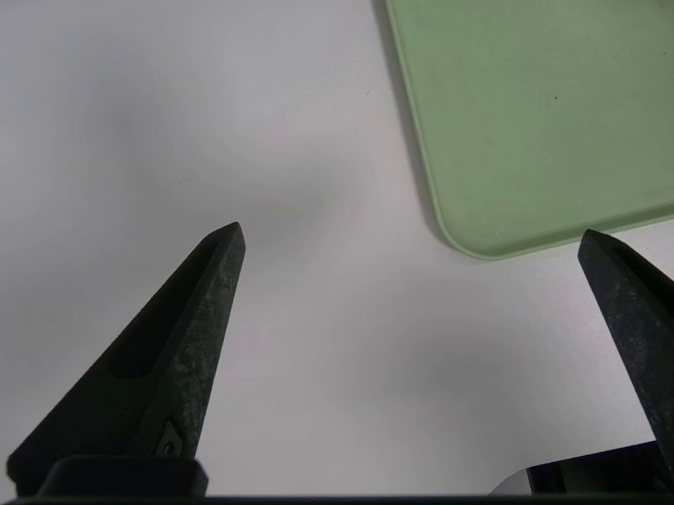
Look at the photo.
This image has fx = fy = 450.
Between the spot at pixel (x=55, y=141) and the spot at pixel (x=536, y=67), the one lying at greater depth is the spot at pixel (x=55, y=141).
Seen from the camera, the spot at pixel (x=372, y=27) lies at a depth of twenty-eight centimetres.
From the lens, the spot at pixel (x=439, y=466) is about twenty-nine centimetres away.
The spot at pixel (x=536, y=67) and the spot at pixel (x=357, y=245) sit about fifteen centimetres from each other.
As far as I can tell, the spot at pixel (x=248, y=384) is thirty-one centimetres from the camera.
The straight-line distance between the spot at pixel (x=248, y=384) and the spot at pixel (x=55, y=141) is twenty centimetres.
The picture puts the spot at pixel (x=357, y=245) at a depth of twenty-nine centimetres.
